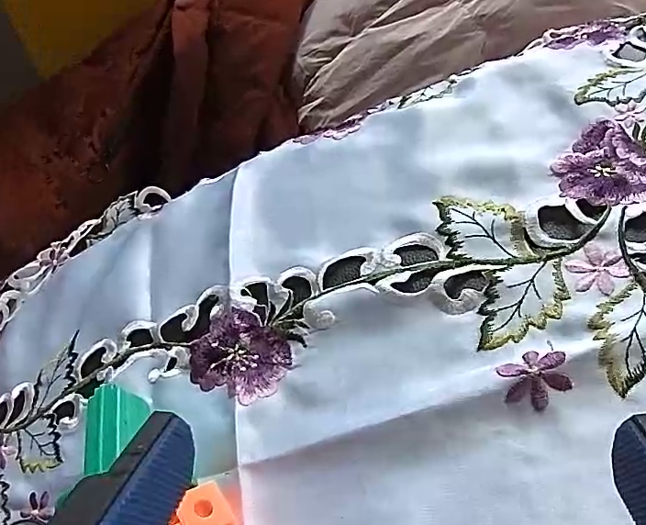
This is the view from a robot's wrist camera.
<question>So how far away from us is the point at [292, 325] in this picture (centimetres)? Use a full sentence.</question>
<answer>The estimated depth of the point at [292, 325] from the camera is 27.2 centimetres.</answer>
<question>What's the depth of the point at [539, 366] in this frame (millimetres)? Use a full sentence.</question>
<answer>From where the picture was taken, the point at [539, 366] is about 203 millimetres away.</answer>
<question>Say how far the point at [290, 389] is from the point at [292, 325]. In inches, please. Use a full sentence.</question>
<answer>The straight-line distance between the point at [290, 389] and the point at [292, 325] is 1.4 inches.</answer>
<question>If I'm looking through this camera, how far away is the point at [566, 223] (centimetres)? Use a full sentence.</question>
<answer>Looking through the camera, the point at [566, 223] is about 24.5 centimetres away.</answer>
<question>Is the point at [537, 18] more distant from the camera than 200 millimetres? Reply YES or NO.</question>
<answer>YES.</answer>
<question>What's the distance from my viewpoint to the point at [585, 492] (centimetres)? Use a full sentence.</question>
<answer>The point at [585, 492] lies at roughly 17.1 centimetres from the camera.</answer>
